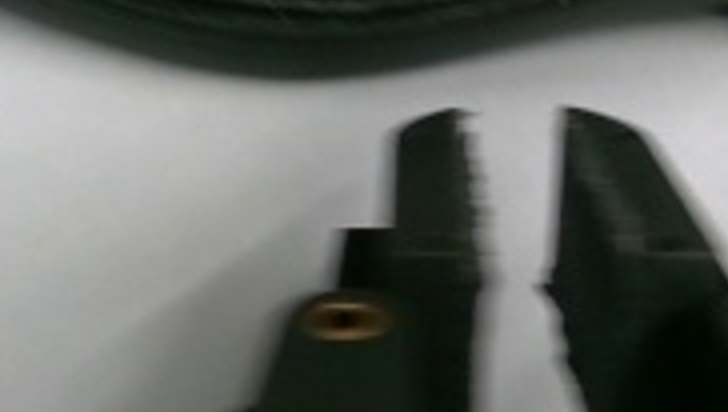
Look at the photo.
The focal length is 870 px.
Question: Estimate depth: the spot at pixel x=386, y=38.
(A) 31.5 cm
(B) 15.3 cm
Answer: B

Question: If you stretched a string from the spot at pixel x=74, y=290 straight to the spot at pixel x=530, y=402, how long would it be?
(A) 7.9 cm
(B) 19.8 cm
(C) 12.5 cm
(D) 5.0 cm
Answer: A

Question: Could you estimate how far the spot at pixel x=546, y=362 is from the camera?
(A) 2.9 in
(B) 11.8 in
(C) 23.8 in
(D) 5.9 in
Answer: D

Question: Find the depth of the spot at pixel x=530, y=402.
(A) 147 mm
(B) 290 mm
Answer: A

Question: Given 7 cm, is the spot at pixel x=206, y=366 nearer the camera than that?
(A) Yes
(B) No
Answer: B

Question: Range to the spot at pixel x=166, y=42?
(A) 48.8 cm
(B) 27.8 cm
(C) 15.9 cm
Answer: C

